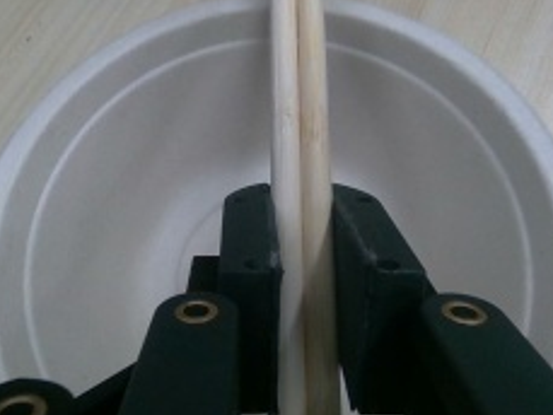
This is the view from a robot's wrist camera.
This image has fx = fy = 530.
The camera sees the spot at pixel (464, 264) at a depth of 0.14 metres.
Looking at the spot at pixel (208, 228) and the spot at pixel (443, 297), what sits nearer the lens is the spot at pixel (443, 297).
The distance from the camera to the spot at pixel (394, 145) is 0.15 metres.
